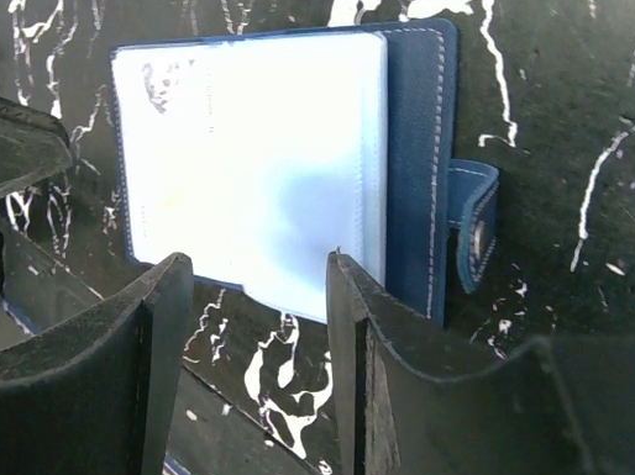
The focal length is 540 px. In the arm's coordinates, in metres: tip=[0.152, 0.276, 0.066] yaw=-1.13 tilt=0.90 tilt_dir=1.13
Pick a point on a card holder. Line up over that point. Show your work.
Card holder: pixel (441, 189)
Where the gripper would land: (330, 234)
Gap right in the picture ≈ 0.033 m
Gap up in the picture ≈ 0.018 m
Picture right, in the arm's axes = (cos(yaw), sin(yaw)) = (cos(-1.13), sin(-1.13)) = (0.427, -0.904)
Picture up, in the arm's axes = (-sin(yaw), cos(yaw)) = (0.904, 0.427)
Move = gap right * picture right + gap up * picture up = 0.033 * (0.427, -0.904) + 0.018 * (0.904, 0.427) = (0.030, -0.022) m
New position = tip + move = (0.152, 0.276) + (0.030, -0.022) = (0.182, 0.254) m
Length of the move = sqrt(0.030^2 + (-0.022)^2) = 0.037 m
Lined up before the move (within 0.02 m)? 0.037 >= 0.02, so no
